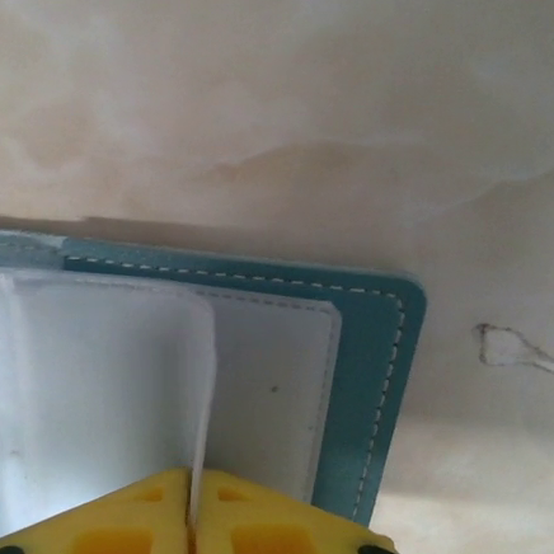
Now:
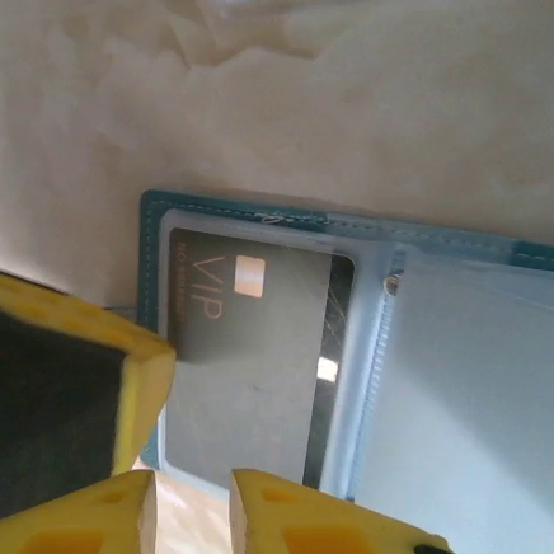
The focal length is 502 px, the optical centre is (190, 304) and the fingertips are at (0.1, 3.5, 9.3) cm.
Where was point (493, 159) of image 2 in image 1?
[11, 127]
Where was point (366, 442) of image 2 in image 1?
out of view
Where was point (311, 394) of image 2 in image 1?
out of view
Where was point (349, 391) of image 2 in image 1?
out of view
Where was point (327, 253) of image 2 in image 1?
out of view
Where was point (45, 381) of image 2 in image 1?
out of view
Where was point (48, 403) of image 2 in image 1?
out of view
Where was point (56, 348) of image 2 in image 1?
out of view
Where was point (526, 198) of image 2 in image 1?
[63, 180]
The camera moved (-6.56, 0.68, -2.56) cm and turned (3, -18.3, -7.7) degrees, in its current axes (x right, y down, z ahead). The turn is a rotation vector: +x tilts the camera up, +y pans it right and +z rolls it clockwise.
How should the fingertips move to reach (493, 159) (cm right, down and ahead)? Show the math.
In image 1: (11, 127)
Lens distortion: small
With the camera's turn undone = (11, 127) rotated by (-3, 18.3, 7.7) degrees = (201, 154)
Shift in x = 201 − 493 = -292 px
Pixels from centre = 201 − 190 = 11 px
Depth = (focal length × move right − pixels from centre × move ahead) / shift = (502 × (-6.56) − 11 × (-2.56)) / (-292) = (-3293.12 − (-28.16)) / (-292) = -3264.96 / (-292) = 11.2 cm
Right of the camera ≈ 6.9 cm
Down from the camera ≈ -3.3 cm
Offset = (right, down, depth) − fingertips = (6.9, -3.3, 11.2) − (0.1, 3.5, 9.3) = (6.8, -6.8, 1.9) cm
Between the fingers? no
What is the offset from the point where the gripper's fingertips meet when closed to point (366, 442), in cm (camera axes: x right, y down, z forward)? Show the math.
In image 1: out of view, so can't triangulate
Estimated depth ≈ 13.8 cm
Right of the camera = (x − centre x) × depth / focal length = (366 − 190) × 13.8 / 502 = 4.8 cm
Down from the camera = (y − centre y) × depth / focal length = (442 − 304) × 13.8 / 502 = 3.8 cm
Offset = (right, down, depth) − fingertips = (4.8, 3.8, 13.8) − (0.1, 3.5, 9.3) = (4.7, 0.3, 4.5) cm
Between the fingers? no
